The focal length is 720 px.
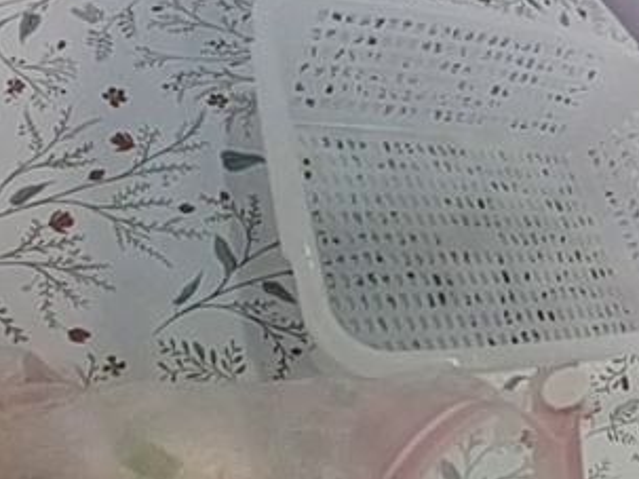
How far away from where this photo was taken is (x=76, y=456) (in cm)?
25.3

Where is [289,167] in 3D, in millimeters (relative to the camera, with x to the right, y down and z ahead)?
(-15, -36, 360)

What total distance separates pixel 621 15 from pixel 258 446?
780mm

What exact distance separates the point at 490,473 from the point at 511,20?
1.050 ft

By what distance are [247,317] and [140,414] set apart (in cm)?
15.8

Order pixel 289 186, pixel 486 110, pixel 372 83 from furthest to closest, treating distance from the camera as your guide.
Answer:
pixel 486 110 → pixel 372 83 → pixel 289 186

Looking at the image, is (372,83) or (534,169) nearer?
(372,83)

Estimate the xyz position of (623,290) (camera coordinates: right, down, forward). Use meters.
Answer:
(0.239, 0.042, 0.534)

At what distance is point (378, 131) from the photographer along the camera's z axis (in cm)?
53.8

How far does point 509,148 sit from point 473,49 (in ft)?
0.341

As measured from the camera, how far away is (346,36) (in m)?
0.474

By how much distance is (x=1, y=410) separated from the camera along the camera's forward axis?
10.74 inches

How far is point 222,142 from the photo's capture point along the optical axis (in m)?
0.489

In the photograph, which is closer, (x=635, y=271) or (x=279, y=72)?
(x=279, y=72)

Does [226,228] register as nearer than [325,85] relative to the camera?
Yes

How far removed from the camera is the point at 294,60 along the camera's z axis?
473mm

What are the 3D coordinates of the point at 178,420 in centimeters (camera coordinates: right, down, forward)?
(-5.5, 7.0, 26.9)

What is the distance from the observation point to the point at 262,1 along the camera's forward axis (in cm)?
41.9

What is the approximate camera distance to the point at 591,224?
0.562 metres

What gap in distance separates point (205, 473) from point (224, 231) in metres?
0.218

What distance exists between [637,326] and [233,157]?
1.087 ft

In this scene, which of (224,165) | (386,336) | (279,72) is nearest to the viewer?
(279,72)

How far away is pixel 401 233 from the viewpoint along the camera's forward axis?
49.4cm
